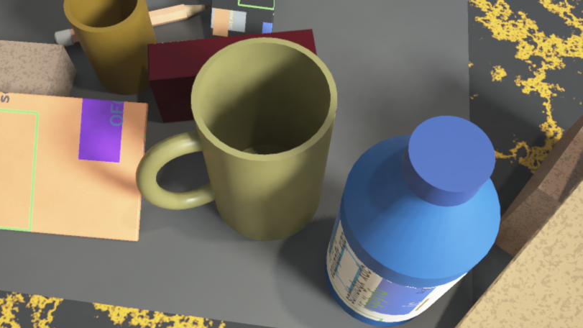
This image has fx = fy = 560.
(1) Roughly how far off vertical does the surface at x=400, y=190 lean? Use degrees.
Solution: 34
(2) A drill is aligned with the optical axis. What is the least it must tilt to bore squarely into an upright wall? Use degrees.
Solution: 63
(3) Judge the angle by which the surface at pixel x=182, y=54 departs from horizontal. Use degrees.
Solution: 0
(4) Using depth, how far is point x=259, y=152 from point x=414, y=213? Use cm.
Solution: 16.3
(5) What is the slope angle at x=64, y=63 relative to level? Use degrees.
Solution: 90
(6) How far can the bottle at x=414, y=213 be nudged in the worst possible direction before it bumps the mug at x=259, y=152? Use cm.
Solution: 1.8
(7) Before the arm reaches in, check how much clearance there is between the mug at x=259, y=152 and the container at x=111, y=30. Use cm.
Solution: 7.7
